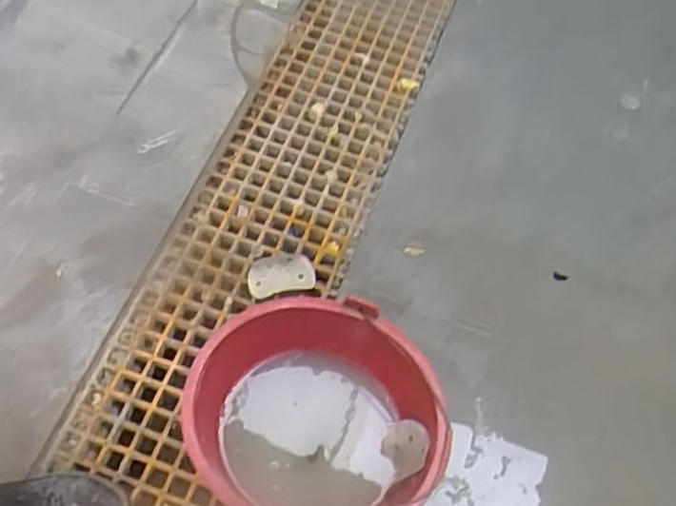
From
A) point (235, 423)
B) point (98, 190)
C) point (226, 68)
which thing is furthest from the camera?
point (226, 68)

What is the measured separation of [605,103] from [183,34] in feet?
3.060

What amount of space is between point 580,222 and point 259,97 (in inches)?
27.64

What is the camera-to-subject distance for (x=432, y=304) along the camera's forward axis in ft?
3.899

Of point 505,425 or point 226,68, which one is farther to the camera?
point 226,68

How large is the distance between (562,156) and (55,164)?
3.368 feet

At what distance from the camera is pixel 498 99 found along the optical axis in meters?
1.387

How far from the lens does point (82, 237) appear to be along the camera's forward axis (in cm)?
120.1

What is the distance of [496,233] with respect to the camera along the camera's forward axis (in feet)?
4.094

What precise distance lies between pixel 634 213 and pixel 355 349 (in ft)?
2.313

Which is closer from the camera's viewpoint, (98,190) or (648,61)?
(98,190)

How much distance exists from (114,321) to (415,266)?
21.71 inches

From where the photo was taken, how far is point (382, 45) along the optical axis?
56.55 inches

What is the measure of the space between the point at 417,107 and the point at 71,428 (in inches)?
35.81

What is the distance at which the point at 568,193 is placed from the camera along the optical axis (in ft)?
4.263

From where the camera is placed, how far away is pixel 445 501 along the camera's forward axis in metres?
1.055

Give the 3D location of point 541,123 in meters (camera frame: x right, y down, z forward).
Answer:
(0.427, -0.273, 1.362)

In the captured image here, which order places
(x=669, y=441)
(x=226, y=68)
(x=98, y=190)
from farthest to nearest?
(x=226, y=68) > (x=98, y=190) > (x=669, y=441)

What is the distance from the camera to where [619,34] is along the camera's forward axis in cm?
148.4

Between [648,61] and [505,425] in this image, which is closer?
[505,425]

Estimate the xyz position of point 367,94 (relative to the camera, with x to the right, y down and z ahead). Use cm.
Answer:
(6.4, -33.9, 138.7)

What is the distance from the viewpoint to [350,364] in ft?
3.259

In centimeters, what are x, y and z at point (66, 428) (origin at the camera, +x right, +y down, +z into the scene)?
(-44.1, 28.5, 105.3)
